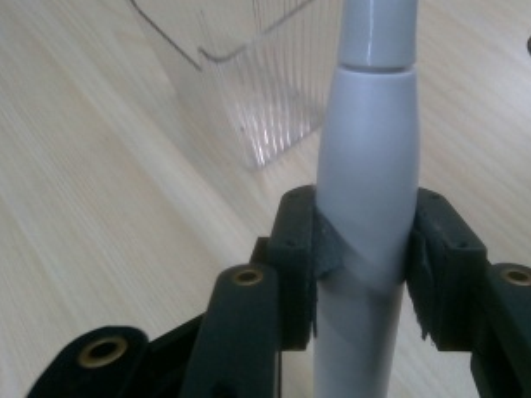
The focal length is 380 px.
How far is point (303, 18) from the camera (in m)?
0.179
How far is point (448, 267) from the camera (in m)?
0.074
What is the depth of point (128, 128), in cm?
27.2
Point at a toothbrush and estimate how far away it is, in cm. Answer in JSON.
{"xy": [369, 142], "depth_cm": 7.9}
